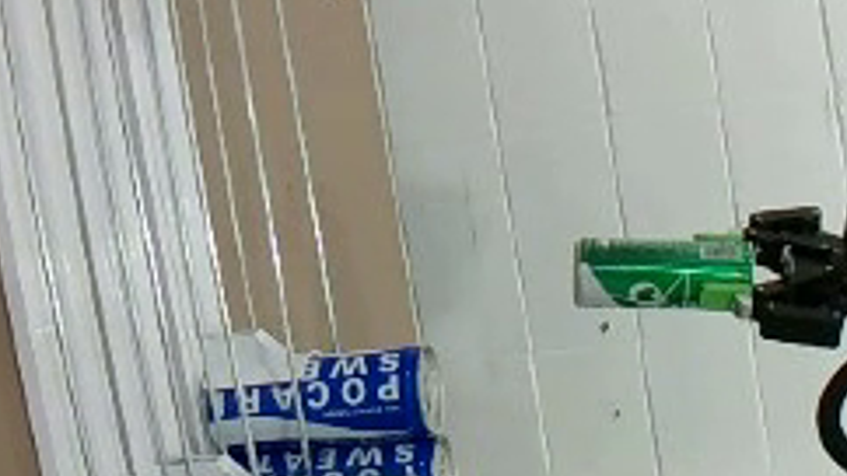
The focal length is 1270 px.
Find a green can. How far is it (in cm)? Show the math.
Position in the image: (659, 274)
Endpoints: (575, 274), (750, 274)
Size in pixels = 750 − 575 = 175 px
Actual size ≈ 12.7 cm
Depth = focal length × actual size ÷ size in pixels = 1270 × 12.7 ÷ 175 = 92.2 cm
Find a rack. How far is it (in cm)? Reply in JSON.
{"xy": [145, 155], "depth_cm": 68.9}
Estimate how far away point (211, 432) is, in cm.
70.9
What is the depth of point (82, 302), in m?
0.598
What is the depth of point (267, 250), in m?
0.869
